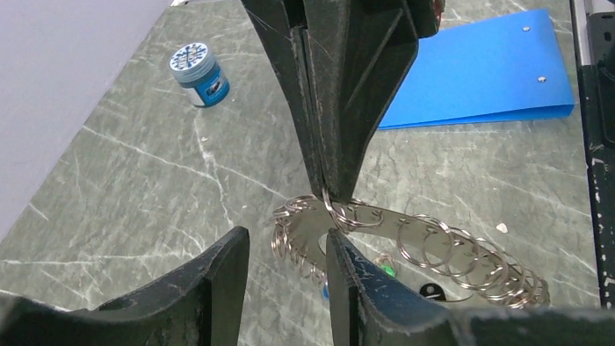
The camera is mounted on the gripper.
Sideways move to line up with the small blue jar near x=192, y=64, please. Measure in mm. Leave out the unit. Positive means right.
-147

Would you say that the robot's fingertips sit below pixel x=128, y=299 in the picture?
no

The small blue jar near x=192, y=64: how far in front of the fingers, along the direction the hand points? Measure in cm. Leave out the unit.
37.7

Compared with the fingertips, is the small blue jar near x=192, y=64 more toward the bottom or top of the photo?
top

